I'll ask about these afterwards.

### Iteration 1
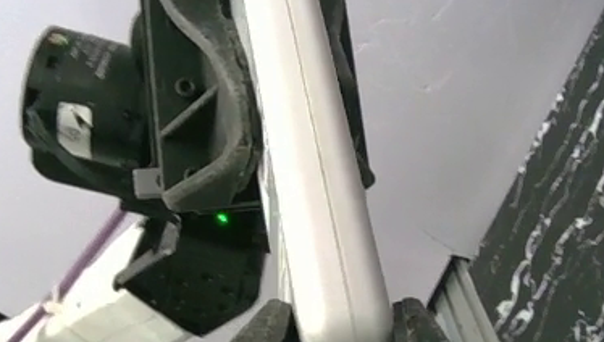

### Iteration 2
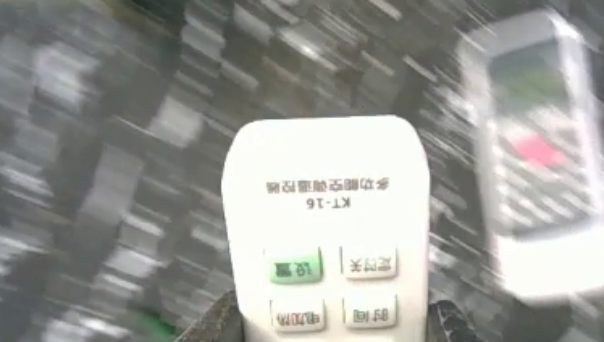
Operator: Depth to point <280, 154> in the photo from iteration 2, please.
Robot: approximately 12.2 centimeters
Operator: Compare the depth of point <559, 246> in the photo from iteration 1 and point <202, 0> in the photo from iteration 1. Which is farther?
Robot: point <559, 246> in the photo from iteration 1
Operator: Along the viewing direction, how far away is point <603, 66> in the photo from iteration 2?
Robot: approximately 33.1 centimeters
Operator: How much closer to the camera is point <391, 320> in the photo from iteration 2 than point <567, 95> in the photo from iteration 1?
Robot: 56.8 centimeters
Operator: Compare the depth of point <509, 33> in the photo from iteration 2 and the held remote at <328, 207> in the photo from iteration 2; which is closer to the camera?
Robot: the held remote at <328, 207> in the photo from iteration 2
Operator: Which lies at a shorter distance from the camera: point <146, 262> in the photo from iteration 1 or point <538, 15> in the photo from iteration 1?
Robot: point <146, 262> in the photo from iteration 1
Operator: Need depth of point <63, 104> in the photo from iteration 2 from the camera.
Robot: approximately 52.9 centimeters
